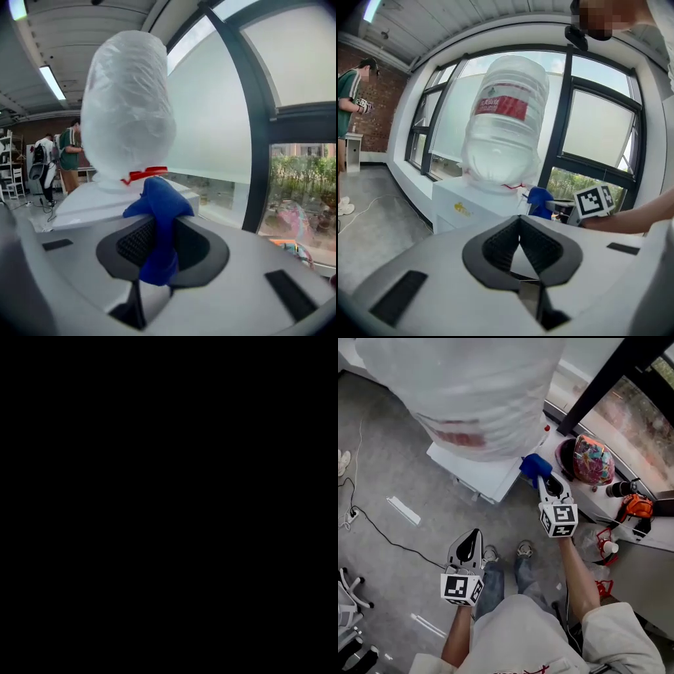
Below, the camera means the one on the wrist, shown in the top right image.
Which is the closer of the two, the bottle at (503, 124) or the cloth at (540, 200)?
the bottle

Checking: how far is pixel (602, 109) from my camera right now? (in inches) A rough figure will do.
25in

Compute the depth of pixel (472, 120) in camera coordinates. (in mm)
278mm

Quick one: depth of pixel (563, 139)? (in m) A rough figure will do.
0.71m

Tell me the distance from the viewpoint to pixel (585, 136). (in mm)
680mm

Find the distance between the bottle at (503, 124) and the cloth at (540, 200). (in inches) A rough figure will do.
10in

